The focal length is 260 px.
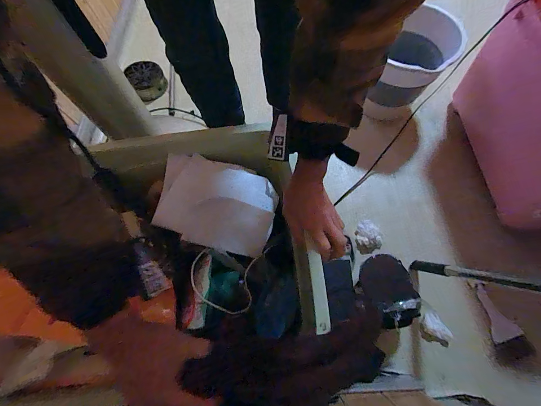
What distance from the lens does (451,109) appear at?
935 mm

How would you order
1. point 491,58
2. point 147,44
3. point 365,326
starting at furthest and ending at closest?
point 147,44
point 491,58
point 365,326

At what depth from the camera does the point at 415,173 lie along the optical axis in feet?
2.723

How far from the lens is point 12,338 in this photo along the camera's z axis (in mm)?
412

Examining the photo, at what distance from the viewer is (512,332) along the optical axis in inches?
24.08

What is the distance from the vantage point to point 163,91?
99.3 centimetres

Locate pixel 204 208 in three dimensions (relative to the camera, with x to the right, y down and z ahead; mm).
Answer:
(-125, 11, 496)

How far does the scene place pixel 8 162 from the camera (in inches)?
7.37

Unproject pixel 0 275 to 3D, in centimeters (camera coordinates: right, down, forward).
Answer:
(-44.1, 11.8, 42.6)

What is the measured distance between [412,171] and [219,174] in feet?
2.096

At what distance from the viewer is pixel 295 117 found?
38.2cm

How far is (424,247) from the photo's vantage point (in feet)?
2.326

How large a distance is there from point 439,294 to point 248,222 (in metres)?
0.551

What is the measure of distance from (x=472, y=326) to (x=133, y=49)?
1.590 m

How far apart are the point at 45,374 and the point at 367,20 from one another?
60.1cm

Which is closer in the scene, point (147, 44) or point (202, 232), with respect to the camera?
point (202, 232)

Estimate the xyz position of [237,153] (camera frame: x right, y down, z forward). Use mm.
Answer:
(-69, -102, 544)

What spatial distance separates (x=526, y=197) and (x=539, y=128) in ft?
0.545

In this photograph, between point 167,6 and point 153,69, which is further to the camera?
point 153,69

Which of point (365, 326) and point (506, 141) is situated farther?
point (506, 141)

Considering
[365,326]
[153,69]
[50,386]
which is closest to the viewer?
[50,386]

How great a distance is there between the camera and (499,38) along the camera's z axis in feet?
2.581

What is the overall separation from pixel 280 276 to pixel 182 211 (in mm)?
238
